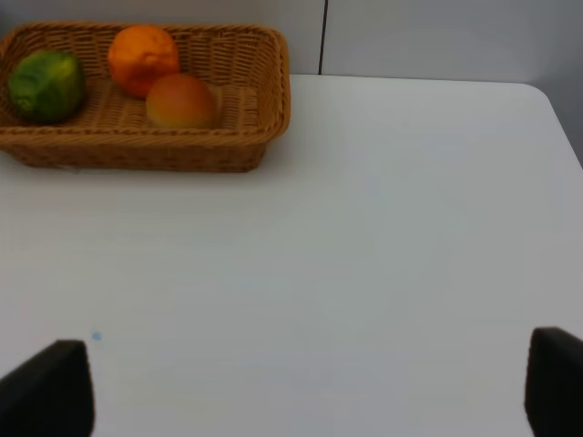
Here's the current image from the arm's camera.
Query: Give me the range from the camera to the surface at column 105, row 135. [centimetres]
Result: 47.0 cm
Query: How far away from the viewer does the surface at column 42, row 18 sit, in centimetres?
Result: 60.9 cm
Query: Now determine: the surface at column 473, row 211 or the surface at column 320, row 403, which is farther from the camera?
Result: The surface at column 473, row 211
Query: What's the distance to the surface at column 186, row 381 from the camera position, in centimetres?
Result: 39.4 cm
Query: Between the surface at column 320, row 403 and the surface at column 186, row 381, how far is it, in centimetres?
Result: 9.5 cm
Query: Need depth of the surface at column 160, row 120 from the camera. [centimetres]
Result: 52.3 cm
Query: Could you tell me how far apart the surface at column 473, row 211 and the surface at column 105, row 135 really are, in centimetres?
Result: 33.4 cm
Query: I want to know how far the surface at column 42, row 18 is from the surface at column 160, row 120. [centimetres]
Result: 21.3 cm
